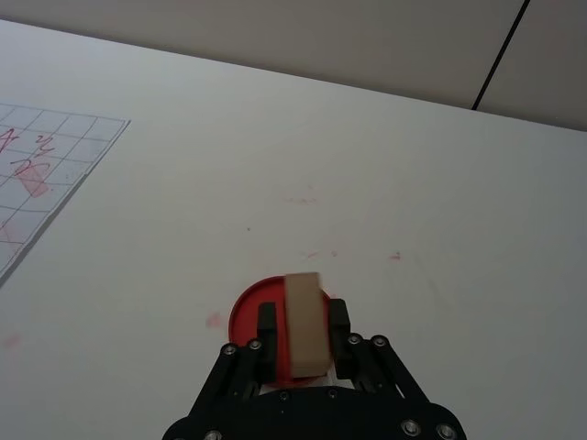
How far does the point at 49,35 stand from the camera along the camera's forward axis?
0.404 meters

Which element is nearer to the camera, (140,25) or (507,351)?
(507,351)

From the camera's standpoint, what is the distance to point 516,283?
24.2cm

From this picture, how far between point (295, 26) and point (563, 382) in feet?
1.212

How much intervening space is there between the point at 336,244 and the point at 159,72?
274 mm

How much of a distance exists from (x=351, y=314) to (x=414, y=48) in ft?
0.928

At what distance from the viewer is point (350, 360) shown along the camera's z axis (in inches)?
5.65

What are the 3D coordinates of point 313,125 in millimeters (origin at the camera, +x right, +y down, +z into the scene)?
(20, -91, 343)

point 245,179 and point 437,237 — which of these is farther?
point 245,179

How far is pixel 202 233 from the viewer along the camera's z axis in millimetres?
251

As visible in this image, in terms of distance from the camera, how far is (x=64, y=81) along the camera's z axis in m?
0.357

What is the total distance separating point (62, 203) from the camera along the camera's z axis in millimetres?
259

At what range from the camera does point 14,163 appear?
282 millimetres

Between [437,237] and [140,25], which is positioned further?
[140,25]

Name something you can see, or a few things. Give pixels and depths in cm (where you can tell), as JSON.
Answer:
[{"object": "white table", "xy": [384, 182], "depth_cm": 29.9}, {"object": "stamp", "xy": [304, 325]}]

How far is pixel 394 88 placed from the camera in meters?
0.397

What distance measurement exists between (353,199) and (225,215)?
0.100m

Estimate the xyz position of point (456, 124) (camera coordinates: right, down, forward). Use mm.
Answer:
(163, -96, 358)
